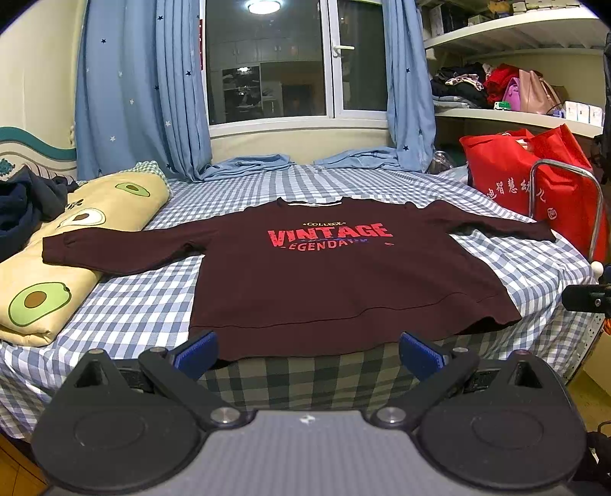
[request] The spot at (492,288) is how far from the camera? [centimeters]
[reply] 40.2cm
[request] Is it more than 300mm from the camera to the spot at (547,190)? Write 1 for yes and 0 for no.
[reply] 1
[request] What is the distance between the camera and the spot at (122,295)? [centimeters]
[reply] 46.0cm
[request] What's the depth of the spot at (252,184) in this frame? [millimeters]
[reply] 1250mm
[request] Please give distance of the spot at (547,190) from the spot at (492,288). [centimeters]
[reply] 52.4cm
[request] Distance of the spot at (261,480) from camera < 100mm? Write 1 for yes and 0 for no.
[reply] 1
